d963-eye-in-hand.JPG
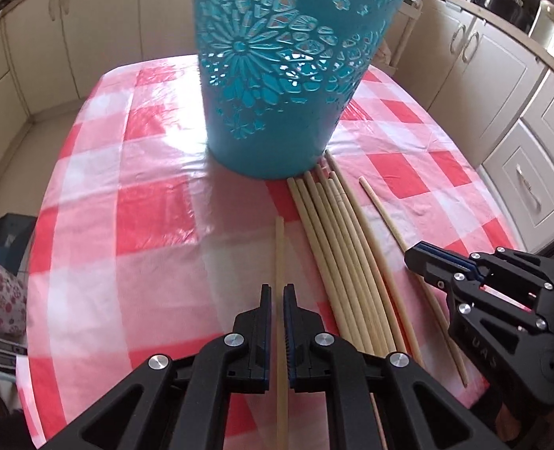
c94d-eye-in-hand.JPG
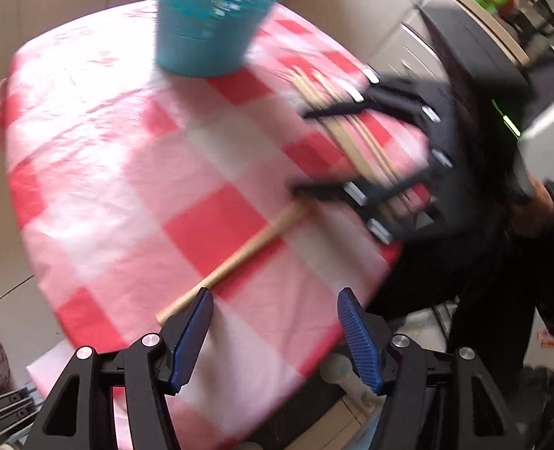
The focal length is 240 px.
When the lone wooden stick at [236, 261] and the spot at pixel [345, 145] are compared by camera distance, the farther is the spot at pixel [345, 145].
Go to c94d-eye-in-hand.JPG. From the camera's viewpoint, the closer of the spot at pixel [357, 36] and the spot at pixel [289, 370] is the spot at pixel [289, 370].
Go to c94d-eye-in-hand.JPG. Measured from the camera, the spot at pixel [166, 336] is 0.08 m away.
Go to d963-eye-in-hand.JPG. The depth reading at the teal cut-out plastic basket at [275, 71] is 0.10 m.
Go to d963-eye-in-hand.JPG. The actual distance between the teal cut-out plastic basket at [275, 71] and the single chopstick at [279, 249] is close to 0.10 m.
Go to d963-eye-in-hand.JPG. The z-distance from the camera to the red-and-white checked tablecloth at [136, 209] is 0.15 m.
